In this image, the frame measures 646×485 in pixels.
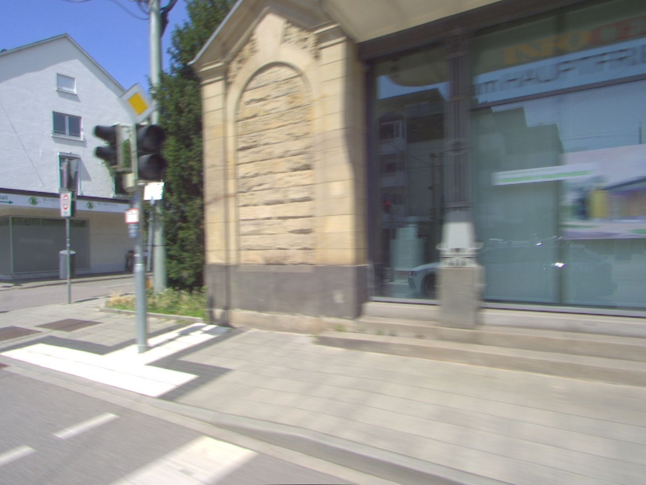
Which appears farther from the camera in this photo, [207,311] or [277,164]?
[207,311]

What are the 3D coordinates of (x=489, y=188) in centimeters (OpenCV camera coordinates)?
(224, -70, 547)

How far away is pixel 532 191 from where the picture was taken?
523cm

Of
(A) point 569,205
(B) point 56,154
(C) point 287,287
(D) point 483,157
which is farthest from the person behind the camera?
(B) point 56,154

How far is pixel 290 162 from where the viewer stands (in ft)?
20.5

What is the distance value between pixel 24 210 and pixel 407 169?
17.1 metres

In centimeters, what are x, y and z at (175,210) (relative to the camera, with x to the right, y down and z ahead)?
(-343, -71, 910)

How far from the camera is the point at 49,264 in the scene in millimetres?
18150

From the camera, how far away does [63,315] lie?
823 centimetres

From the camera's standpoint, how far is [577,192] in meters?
4.85

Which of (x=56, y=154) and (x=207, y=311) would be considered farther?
(x=56, y=154)

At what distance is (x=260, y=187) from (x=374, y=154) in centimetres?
190

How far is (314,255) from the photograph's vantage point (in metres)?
6.02

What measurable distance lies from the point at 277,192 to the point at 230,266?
4.96ft

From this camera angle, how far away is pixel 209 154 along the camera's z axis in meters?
6.99

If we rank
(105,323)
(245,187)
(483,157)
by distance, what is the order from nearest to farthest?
(483,157), (245,187), (105,323)

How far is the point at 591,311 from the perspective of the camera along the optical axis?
4.76 m

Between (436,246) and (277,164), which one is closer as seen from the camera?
(277,164)

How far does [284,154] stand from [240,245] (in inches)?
65.6

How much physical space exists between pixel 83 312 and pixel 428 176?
8.44 metres

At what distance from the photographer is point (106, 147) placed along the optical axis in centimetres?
518

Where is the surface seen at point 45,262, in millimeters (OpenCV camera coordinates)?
(-12980, 869, 18034)

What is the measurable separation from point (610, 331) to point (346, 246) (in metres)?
3.19
